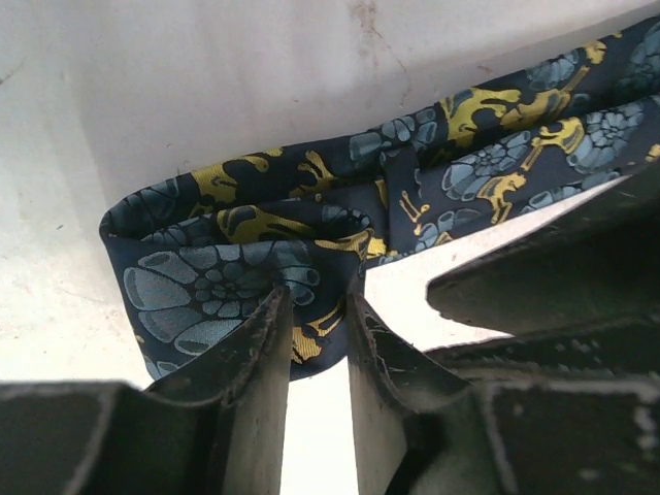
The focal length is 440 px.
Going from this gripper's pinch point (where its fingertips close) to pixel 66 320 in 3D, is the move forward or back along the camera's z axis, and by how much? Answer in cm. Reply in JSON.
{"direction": "forward", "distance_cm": 2.0}

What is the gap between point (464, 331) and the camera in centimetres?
24.0

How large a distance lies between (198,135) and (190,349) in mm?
75

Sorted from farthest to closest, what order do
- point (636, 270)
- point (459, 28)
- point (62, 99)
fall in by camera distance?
1. point (459, 28)
2. point (62, 99)
3. point (636, 270)

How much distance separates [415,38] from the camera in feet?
0.548

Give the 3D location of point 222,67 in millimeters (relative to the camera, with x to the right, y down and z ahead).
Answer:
(-37, -62, 151)

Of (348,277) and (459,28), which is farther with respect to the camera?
(459,28)

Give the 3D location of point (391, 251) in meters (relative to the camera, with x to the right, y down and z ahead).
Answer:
(0.025, 0.002, 0.185)

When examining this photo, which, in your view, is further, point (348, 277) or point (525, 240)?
point (348, 277)

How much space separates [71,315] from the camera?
169mm

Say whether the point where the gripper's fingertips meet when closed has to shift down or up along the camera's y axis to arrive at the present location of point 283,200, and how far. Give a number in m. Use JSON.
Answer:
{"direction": "up", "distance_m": 0.036}

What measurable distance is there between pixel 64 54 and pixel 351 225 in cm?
10.9

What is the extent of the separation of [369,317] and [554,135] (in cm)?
13.1

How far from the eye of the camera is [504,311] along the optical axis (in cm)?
13.4

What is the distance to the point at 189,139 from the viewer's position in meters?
0.157

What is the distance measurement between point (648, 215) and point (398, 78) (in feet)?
0.344

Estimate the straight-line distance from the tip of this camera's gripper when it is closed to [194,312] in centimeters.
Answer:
3.9

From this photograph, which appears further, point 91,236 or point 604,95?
point 604,95

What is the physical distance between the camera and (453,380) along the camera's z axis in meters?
0.076

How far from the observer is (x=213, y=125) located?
15.7 centimetres

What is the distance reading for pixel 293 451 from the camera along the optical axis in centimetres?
23.7

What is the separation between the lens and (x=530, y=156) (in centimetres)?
19.0

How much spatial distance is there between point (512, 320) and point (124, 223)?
0.127 meters

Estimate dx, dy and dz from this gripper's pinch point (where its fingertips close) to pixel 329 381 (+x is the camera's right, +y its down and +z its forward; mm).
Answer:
(5, 50, 75)

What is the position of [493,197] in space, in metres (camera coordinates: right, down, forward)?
(0.071, -0.022, 0.194)

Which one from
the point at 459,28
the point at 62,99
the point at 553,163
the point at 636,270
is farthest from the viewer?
the point at 553,163

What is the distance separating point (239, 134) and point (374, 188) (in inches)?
2.14
